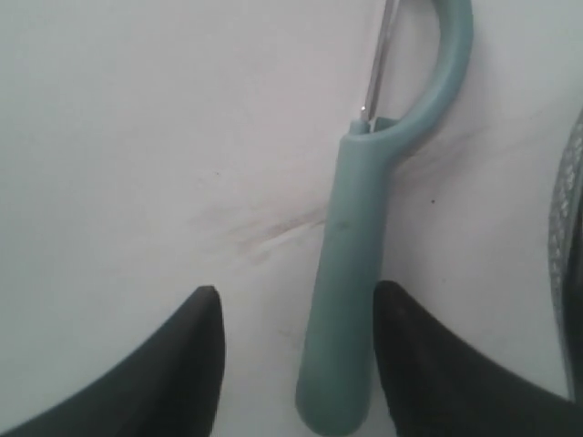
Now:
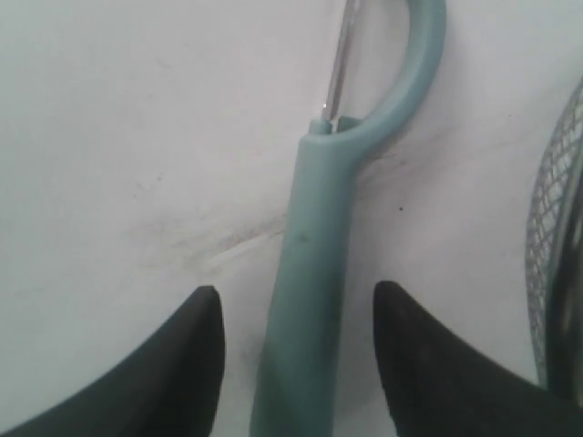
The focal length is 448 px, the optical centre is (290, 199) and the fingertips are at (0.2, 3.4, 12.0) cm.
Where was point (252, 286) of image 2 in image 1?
[297, 270]
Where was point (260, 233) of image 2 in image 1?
[304, 222]
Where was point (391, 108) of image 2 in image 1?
[424, 109]
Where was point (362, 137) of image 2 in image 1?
[397, 136]
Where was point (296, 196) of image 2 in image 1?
[337, 188]
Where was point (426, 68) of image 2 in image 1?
[456, 71]
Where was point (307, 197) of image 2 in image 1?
[348, 189]
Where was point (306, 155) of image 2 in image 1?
[346, 153]
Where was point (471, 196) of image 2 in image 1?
[498, 191]
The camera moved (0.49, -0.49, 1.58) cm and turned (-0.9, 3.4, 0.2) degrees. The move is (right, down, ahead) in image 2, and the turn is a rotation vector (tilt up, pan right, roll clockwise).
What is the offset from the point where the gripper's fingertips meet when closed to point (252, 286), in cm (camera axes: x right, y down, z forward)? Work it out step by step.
Match in image 1: (297, 270)
Lens distortion: small
Corrected for the turn = (297, 270) rotated by (0.9, -3.4, -0.2) degrees = (271, 263)
Parallax in y = 263 - 286 = -23 px
Pixels from centre = 263 - 199 = 64 px
Depth = (focal length * move down - pixels from centre * move ahead) / parallax = (448 * (-0.49) - 64 * 1.58) / (-23) = (-219.52 - 101.12) / (-23) = -320.64 / (-23) = 13.9 cm
Right of the camera = (x - centre x) * depth / focal length = (252 - 290) * 13.9 / 448 = -1.2 cm
Down from the camera = (y - centre y) * depth / focal length = (286 - 199) * 13.9 / 448 = 2.7 cm
Offset = (right, down, depth) - fingertips = (-1.2, 2.7, 13.9) - (0.2, 3.4, 12.0) = (-1.4, -0.7, 1.9) cm
Would the fingertips close on that exact spot? no
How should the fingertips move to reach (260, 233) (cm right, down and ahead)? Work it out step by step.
Match in image 1: (304, 222)
Lens distortion: small
Corrected for the turn = (304, 222) rotated by (0.9, -3.4, -0.2) degrees = (277, 215)
Parallax in y = 215 - 233 = -18 px
Pixels from centre = 215 - 199 = 16 px
Depth = (focal length * move down - pixels from centre * move ahead) / parallax = (448 * (-0.49) - 16 * 1.58) / (-18) = (-219.52 - 25.28) / (-18) = -244.8 / (-18) = 13.6 cm
Right of the camera = (x - centre x) * depth / focal length = (260 - 290) * 13.6 / 448 = -0.9 cm
Down from the camera = (y - centre y) * depth / focal length = (233 - 199) * 13.6 / 448 = 1.0 cm
Offset = (right, down, depth) - fingertips = (-0.9, 1.0, 13.6) - (0.2, 3.4, 12.0) = (-1.1, -2.4, 1.6) cm
Would the fingertips close on that exact spot? no
